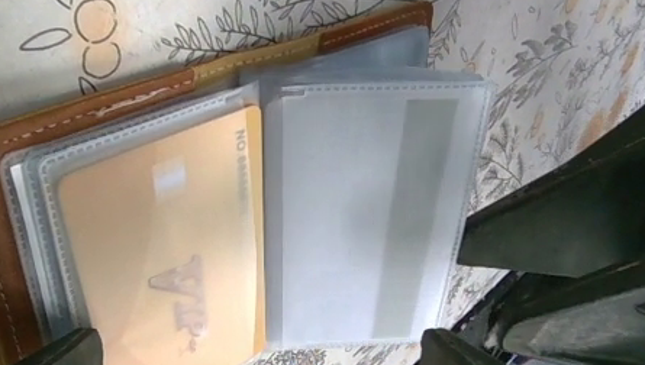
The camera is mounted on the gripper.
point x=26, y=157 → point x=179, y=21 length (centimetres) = 4.7
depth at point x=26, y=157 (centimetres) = 11.5
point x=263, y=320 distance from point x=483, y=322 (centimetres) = 25.5
